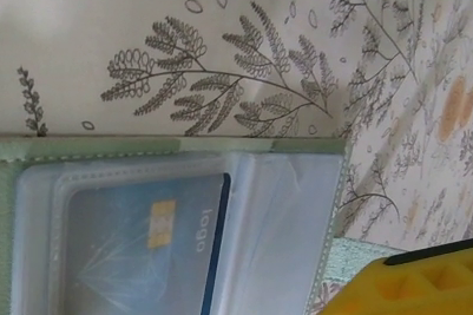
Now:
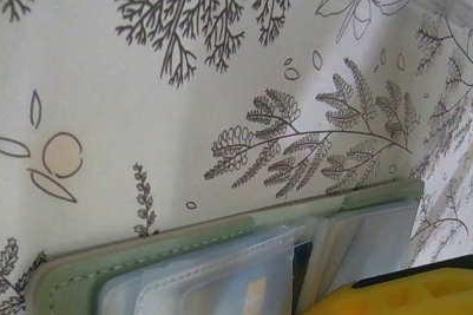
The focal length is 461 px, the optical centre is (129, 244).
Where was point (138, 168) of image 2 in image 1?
[23, 72]
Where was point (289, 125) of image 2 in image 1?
[195, 60]
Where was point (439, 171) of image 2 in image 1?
[363, 142]
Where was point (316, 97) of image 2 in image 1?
[223, 36]
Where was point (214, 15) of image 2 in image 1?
out of view
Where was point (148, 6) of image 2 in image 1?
out of view
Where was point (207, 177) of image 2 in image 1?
[104, 98]
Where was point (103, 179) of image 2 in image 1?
out of view
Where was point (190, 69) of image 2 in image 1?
out of view
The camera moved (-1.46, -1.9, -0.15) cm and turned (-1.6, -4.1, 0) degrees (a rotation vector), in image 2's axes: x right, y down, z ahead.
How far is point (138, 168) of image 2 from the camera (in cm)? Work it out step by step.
Same point in image 1: (23, 72)
Lens distortion: small
With the camera's turn undone = (23, 72) rotated by (1.6, 4.1, 0) degrees = (56, 60)
Parallax in y = 60 - 168 = -108 px
Pixels from centre = 60 - 244 = -184 px
Depth = (focal length · move down - pixels from centre · move ahead) / parallax = (461 · (-1.9) - (-184) · (-0.15)) / (-108) = (-875.9 - 27.6) / (-108) = -903.5 / (-108) = 8.4 cm
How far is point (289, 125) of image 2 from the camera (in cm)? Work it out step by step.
Same point in image 1: (195, 60)
Lens distortion: small
With the camera's turn undone = (195, 60) rotated by (1.6, 4.1, 0) degrees = (230, 42)
Parallax in y = 42 - 125 = -83 px
Pixels from centre = 42 - 244 = -202 px
Depth = (focal length · move down - pixels from centre · move ahead) / parallax = (461 · (-1.9) - (-202) · (-0.15)) / (-83) = (-875.9 - 30.3) / (-83) = -906.2 / (-83) = 10.9 cm
